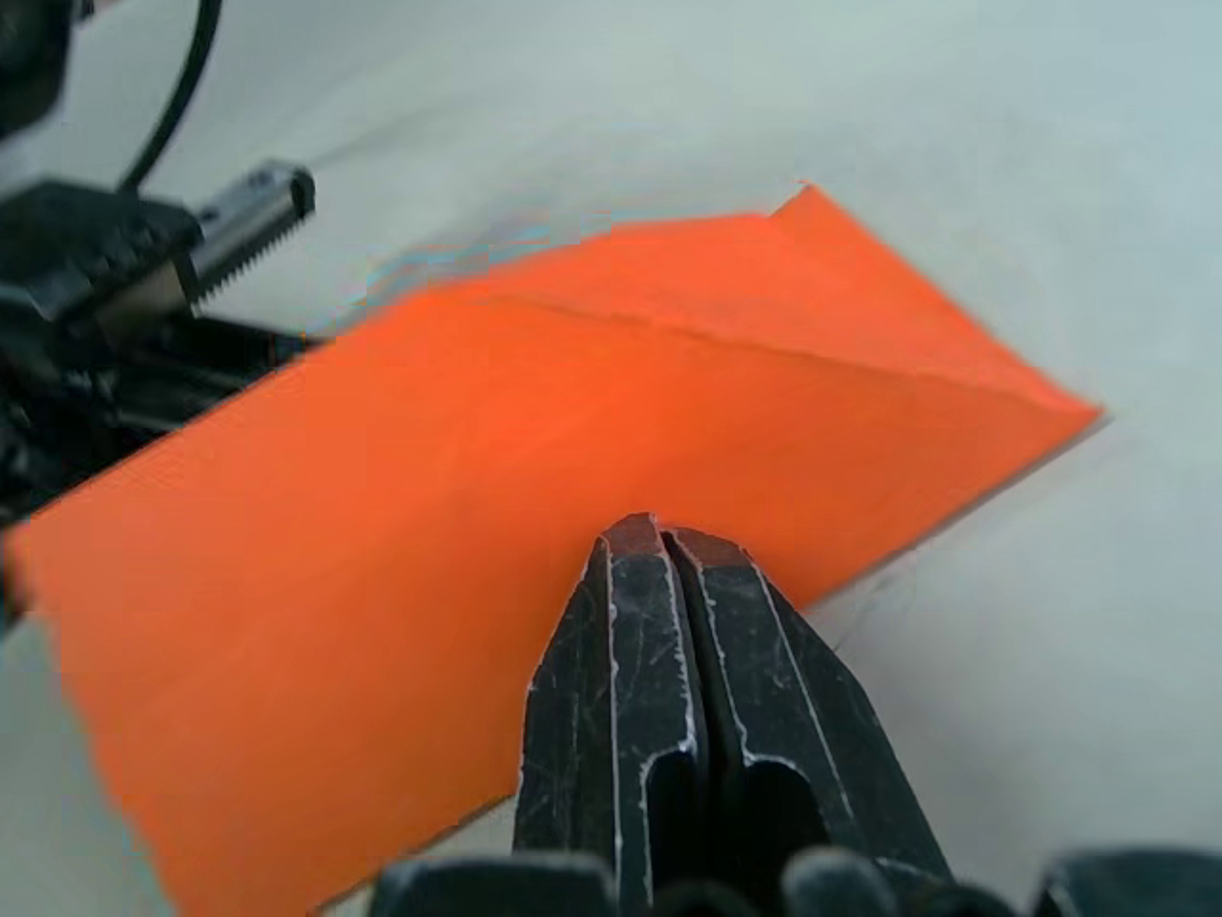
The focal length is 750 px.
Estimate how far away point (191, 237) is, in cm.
13.9
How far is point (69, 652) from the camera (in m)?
0.101
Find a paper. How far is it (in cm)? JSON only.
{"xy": [478, 442], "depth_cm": 11.3}
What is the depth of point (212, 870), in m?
0.089
